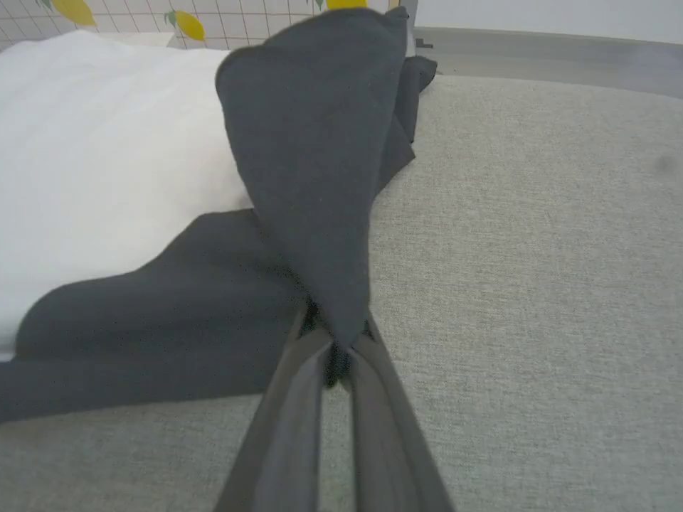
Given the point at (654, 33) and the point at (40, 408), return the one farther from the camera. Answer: the point at (654, 33)
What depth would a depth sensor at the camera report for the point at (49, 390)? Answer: 148 millimeters
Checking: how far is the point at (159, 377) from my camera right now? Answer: 154 millimeters
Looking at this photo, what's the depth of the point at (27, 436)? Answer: 141 millimeters
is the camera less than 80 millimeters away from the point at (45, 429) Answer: no
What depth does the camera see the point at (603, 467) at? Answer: 141 millimeters
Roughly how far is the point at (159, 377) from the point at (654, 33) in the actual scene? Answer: 1207 millimeters
